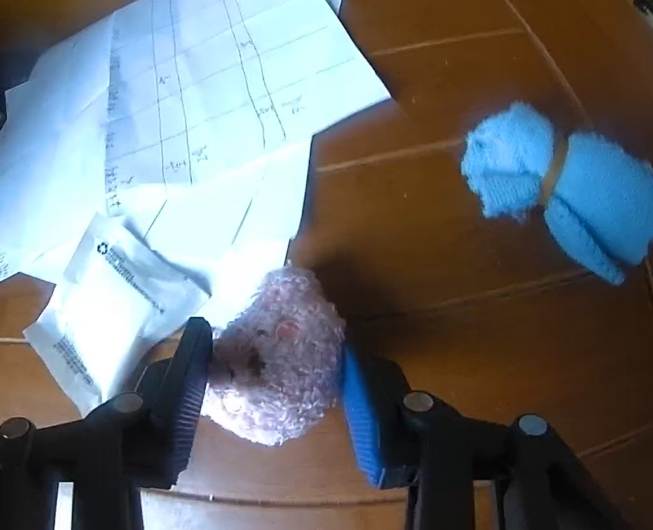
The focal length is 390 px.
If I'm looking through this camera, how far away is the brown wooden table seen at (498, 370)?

around 4.7 in

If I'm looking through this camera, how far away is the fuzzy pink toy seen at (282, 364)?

around 4.0 in

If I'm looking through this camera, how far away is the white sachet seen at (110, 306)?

around 5.9 in

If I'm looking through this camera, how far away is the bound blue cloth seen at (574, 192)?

around 4.1 in

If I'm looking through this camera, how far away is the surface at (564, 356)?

around 4.5 in

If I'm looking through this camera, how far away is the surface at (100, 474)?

around 2.0 in

